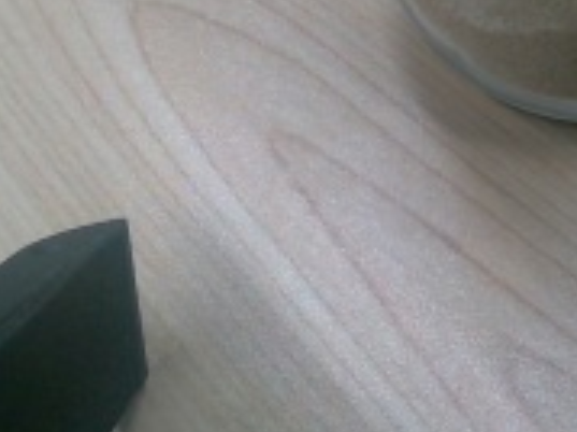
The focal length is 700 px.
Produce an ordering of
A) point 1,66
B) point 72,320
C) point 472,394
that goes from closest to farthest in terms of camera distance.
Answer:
point 72,320 < point 472,394 < point 1,66

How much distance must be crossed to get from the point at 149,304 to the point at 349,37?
0.060 m

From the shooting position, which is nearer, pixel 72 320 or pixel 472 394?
pixel 72 320

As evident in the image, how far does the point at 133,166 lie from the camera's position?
0.414 feet

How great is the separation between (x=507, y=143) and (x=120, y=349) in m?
0.071

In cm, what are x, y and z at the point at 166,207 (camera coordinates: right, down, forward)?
(-2.0, -0.1, 12.2)

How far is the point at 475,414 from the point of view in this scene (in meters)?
0.101

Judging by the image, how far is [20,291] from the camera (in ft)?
0.240

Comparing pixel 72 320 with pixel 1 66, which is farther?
pixel 1 66

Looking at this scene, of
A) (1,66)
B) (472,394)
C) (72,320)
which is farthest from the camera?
(1,66)

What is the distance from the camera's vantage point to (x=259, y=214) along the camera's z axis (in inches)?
4.70

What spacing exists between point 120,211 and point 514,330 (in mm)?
67

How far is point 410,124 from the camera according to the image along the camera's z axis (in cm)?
12.2

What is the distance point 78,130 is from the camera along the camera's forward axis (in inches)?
5.14

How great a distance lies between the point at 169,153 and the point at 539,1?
6.7 cm

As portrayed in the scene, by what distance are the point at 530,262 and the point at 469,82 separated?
0.036 m

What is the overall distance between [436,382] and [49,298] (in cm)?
5.7

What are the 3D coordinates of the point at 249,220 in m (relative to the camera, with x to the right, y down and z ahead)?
(-0.006, 0.001, 0.119)

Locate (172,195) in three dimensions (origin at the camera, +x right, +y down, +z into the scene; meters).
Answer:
(-0.019, -0.004, 0.123)

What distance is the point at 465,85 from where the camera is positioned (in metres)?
0.124

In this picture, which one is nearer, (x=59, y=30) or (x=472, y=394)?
(x=472, y=394)

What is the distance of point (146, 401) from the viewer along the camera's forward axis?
110 mm

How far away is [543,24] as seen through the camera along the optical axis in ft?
0.326
